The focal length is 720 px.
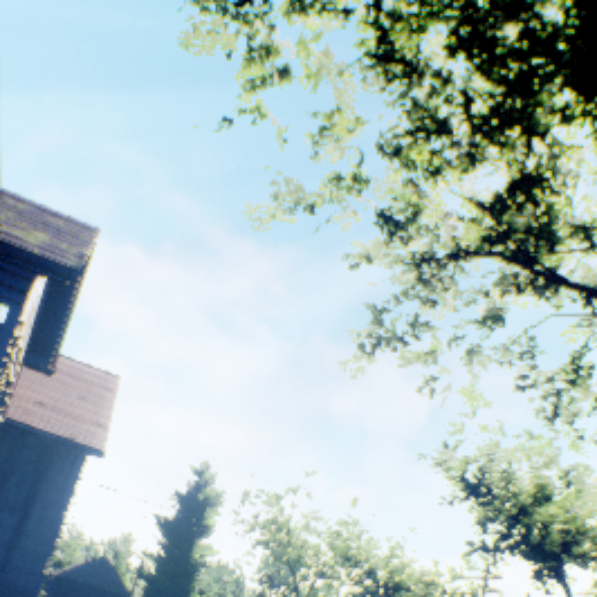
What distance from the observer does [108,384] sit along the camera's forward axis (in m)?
28.5

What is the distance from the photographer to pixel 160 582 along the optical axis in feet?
138

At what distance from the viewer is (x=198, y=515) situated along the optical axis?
44174 millimetres

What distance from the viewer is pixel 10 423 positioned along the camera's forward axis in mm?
22114

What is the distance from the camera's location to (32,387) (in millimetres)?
25183

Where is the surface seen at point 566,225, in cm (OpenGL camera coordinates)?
(599, 139, -1825)

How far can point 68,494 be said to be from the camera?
22.3 m

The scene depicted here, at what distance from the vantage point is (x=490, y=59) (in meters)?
12.8

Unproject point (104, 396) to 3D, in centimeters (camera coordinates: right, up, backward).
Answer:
(-764, -387, -2728)

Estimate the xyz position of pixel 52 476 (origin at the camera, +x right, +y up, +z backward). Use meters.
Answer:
(-8.18, -5.91, -22.38)

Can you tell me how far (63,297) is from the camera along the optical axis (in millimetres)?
14882

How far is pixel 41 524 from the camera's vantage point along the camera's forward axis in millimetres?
21662
